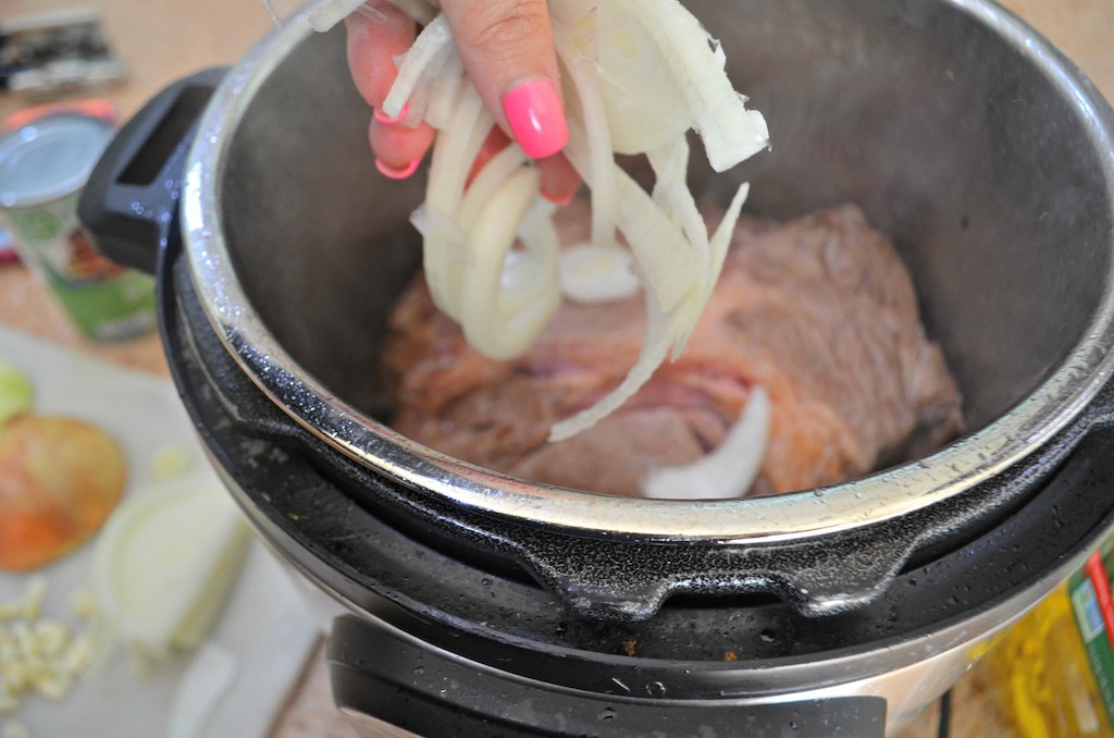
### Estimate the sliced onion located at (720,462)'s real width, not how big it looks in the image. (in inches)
0.7

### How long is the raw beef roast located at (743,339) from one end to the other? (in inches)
7.5

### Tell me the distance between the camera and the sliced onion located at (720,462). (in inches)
15.6

